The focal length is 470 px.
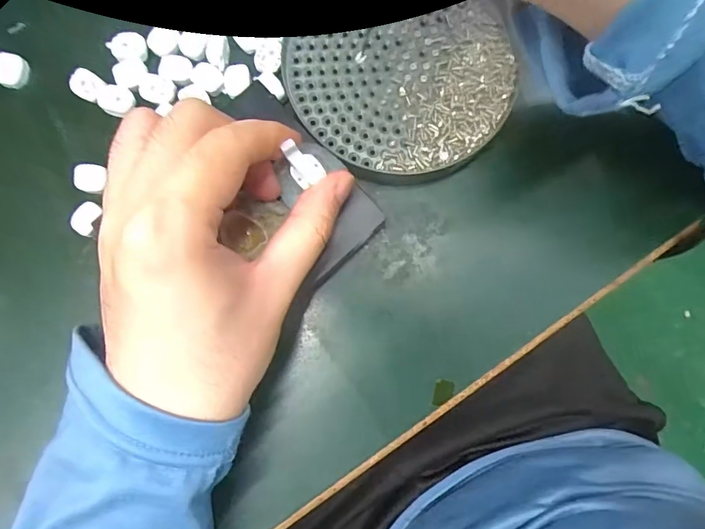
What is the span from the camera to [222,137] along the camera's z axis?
6.34 inches

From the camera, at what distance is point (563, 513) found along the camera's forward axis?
0.298 m

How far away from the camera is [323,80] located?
23.4cm

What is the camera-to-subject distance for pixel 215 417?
166mm

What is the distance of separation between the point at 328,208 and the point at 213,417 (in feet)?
0.292

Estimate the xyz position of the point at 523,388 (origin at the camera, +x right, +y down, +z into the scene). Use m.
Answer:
(0.137, 0.100, 0.377)

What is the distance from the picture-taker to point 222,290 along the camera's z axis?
6.15 inches

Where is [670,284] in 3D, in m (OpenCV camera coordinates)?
(0.675, 0.042, 0.994)

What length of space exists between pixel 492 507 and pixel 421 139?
0.257 m

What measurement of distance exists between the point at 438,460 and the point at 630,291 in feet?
2.645

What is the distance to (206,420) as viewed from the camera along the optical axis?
0.541 ft

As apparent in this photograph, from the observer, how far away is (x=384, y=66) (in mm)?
234

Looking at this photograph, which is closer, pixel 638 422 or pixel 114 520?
pixel 114 520

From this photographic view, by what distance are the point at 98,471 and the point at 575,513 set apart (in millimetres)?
275

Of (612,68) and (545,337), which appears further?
(545,337)

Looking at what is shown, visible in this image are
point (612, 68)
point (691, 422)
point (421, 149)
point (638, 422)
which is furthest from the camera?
point (691, 422)

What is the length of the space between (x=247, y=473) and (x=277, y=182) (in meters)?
0.142

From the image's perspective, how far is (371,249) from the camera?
9.24 inches

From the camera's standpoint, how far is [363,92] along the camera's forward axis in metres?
0.233

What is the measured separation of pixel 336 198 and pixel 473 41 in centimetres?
11.4

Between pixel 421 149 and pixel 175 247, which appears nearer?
pixel 175 247

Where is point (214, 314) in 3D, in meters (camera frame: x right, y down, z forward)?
(-0.046, 0.017, 0.156)

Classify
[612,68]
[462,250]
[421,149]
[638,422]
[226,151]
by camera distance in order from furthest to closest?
[638,422] > [462,250] > [421,149] > [226,151] > [612,68]
